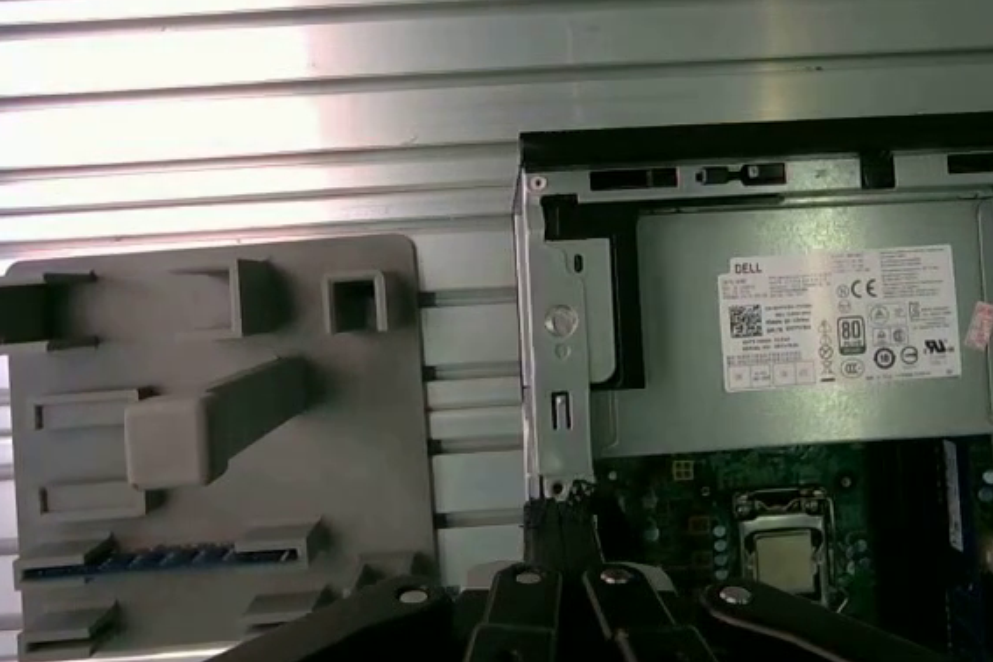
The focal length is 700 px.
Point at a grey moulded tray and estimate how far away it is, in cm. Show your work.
Position in the image: (211, 528)
Edge pixels: (16, 462), (425, 430)
Size in pixels = sqrt((425 - 16)**2 + (462 - 430)**2) = 410 px
Real size ~ 21.7 cm
Distance from the camera = focal length * real size / size in pixels = 700 * 21.7 / 410 = 37.0 cm
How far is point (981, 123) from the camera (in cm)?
21.1
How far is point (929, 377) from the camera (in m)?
0.221
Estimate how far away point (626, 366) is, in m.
0.208
